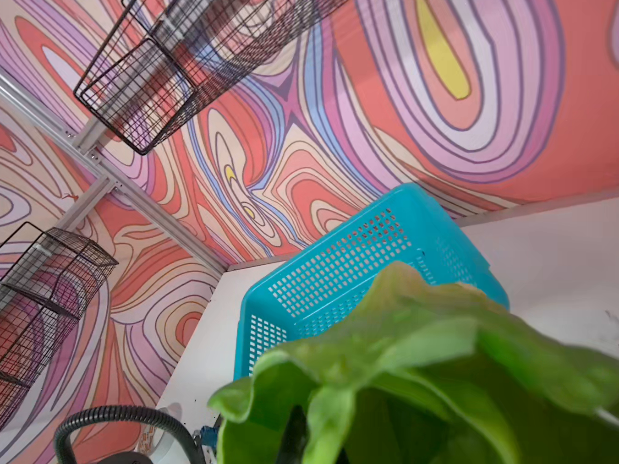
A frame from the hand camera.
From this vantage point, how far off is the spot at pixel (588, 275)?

About 35.6 centimetres.

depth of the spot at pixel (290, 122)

About 52.9 centimetres.

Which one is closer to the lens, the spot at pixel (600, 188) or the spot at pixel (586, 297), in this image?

The spot at pixel (586, 297).

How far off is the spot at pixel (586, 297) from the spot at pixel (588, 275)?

About 2.9 centimetres.

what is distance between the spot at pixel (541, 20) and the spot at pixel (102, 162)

About 84.8 centimetres.

